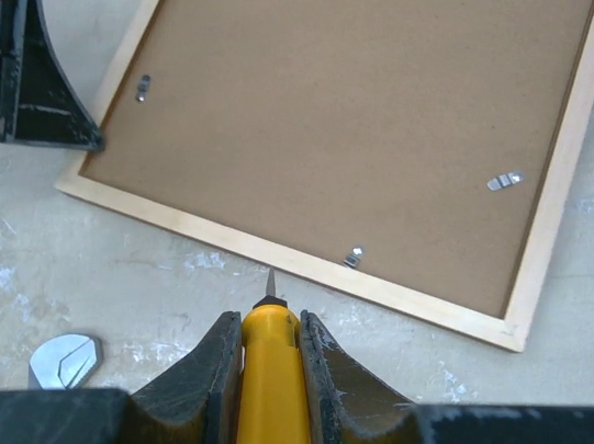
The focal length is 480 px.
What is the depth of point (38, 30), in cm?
28.4
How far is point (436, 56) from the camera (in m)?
0.334
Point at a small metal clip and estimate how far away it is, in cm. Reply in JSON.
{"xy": [145, 79], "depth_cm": 36.8}
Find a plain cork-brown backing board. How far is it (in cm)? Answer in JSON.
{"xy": [356, 92], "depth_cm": 33.8}
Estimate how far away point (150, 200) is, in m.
0.349
